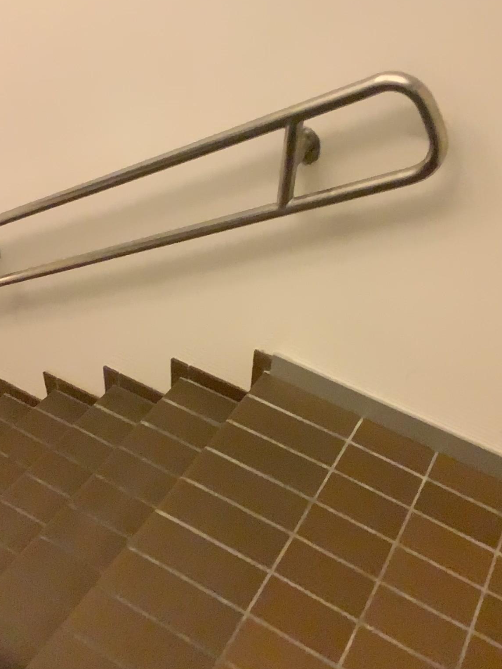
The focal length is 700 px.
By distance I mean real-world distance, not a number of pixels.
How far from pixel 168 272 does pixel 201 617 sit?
91cm

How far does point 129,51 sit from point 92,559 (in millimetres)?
1172

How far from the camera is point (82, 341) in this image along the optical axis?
2.33 m

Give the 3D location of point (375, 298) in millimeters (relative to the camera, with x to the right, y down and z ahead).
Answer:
(287, -82, 1595)

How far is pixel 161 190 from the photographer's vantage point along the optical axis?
174 centimetres

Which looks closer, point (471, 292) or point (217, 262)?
point (471, 292)

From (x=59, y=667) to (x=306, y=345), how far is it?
0.92 metres

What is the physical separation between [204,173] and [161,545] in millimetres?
851

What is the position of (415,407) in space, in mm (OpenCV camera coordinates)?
(409, 182, 1721)

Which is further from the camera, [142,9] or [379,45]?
[142,9]

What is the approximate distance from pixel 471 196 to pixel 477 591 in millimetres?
838

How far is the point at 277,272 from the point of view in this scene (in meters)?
1.71

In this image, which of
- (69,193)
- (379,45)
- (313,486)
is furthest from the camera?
(69,193)

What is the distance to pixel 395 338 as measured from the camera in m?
1.63

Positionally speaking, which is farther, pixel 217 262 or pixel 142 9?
pixel 217 262

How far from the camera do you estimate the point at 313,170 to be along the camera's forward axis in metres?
1.49

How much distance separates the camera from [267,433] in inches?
70.2

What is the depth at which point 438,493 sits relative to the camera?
65.9 inches

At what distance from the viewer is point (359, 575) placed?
1493 millimetres

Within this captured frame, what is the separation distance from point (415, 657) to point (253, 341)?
0.87 m

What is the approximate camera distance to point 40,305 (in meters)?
2.35

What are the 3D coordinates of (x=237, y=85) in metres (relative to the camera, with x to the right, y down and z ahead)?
(-0.03, -0.52, 1.46)

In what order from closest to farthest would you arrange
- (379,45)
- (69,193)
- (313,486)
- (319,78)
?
1. (379,45)
2. (319,78)
3. (313,486)
4. (69,193)
